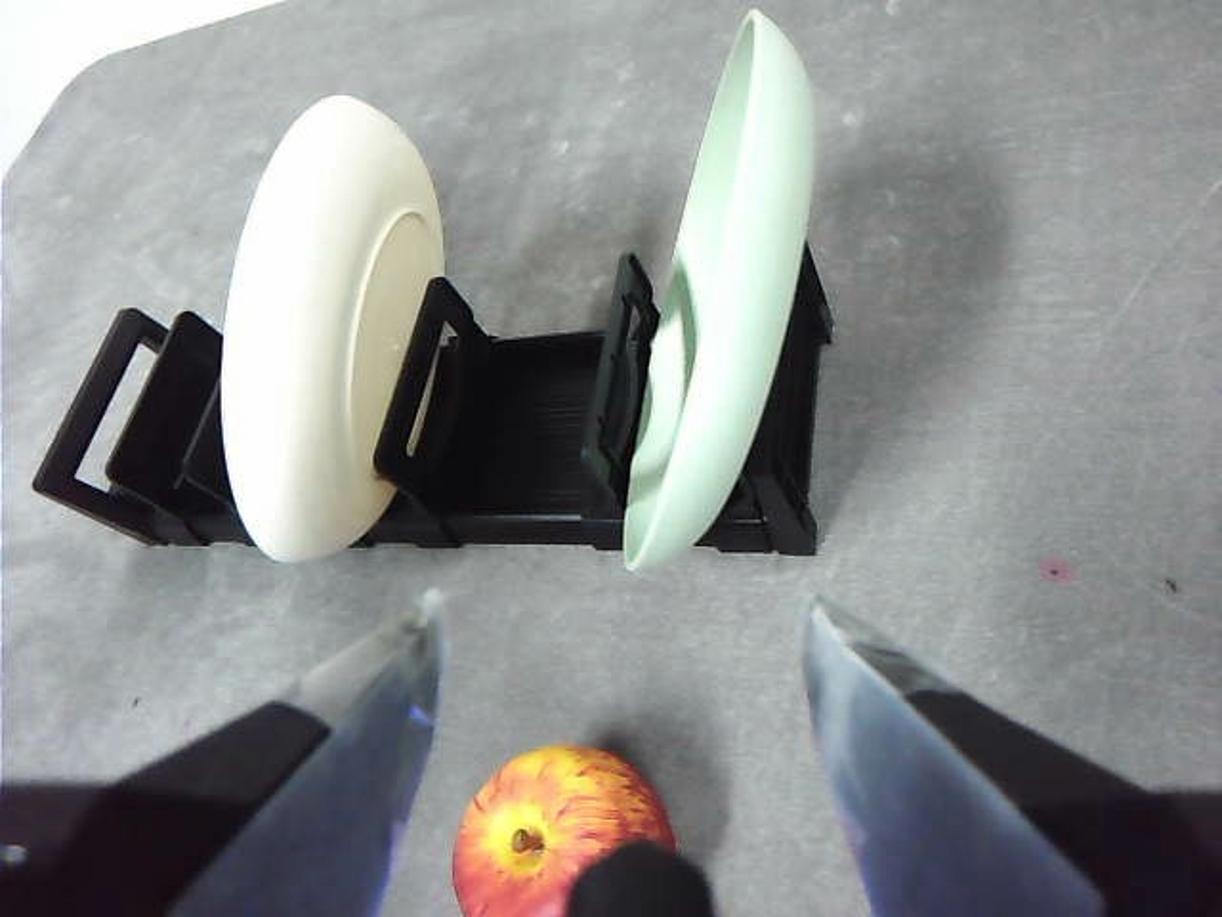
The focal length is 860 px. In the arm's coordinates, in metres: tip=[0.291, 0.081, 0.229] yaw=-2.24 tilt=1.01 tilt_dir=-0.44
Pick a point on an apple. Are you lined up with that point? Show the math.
Apple: at (556, 841)
Going straight down, the gripper lands at: (835, 860)
Offset right in the image ≈ -0.079 m
Offset up in the image ≈ 0.000 m
Image right, in the arm's axes = (cos(yaw), sin(yaw)) = (cos(-2.24), sin(-2.24)) = (-0.620, -0.784)
Image up, in the arm's axes = (-sin(yaw), cos(yaw)) = (0.784, -0.620)
Move = offset right * image right + offset up * image up = -0.079 * (-0.620, -0.784) + 0.000 * (0.784, -0.620) = (0.049, 0.062) m
Target = tip + move = (0.291, 0.081) + (0.049, 0.062) = (0.340, 0.143) m
Length of the move = sqrt(0.049^2 + 0.062^2) = 0.079 m
Lined up (within 0.02 m)? 0.079 >= 0.02, so no
